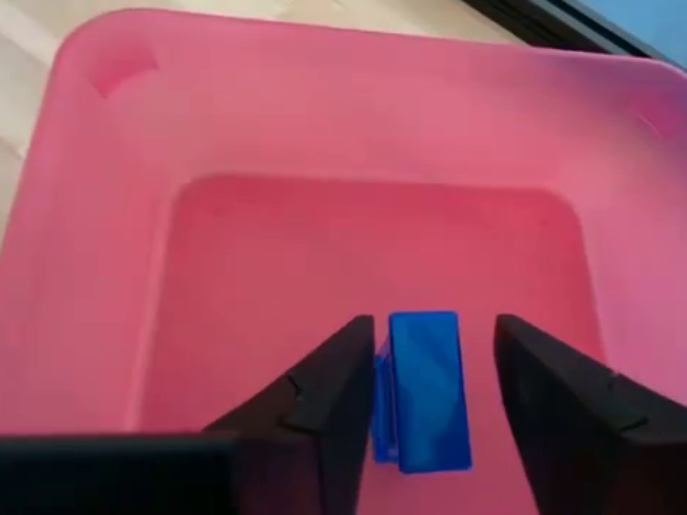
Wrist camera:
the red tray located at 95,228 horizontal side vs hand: left
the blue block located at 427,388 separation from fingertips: 1.3 cm
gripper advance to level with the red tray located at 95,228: 2.7 cm
